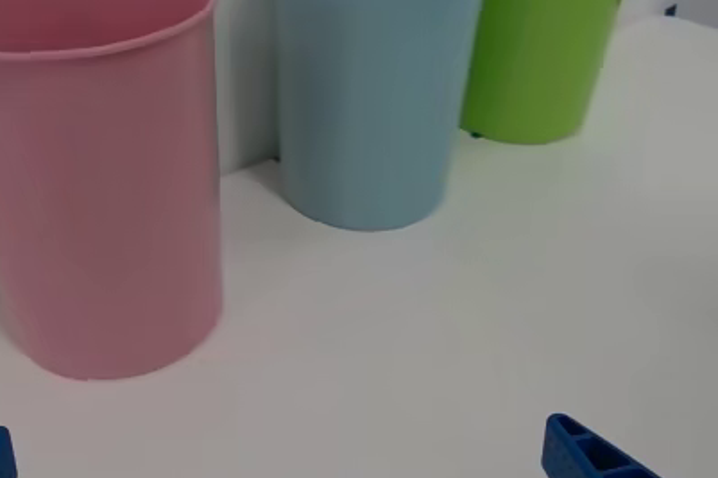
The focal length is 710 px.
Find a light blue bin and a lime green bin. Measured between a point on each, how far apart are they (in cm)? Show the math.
Light blue bin: at (378, 70), depth ≈ 49.8 cm
Lime green bin: at (547, 6), depth ≈ 61.9 cm
Offset in the image plane ≈ 18.7 cm
Depth offset = 61.9 − 49.8 = 12.1 cm
Total distance = √(offset in the image plane² + depth offset²) = √(18.7² + 12.1²) = 22.3 cm
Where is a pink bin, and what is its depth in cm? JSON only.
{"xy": [83, 167], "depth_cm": 35.8}
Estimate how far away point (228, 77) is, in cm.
61.2
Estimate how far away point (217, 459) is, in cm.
40.6
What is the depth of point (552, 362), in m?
0.46
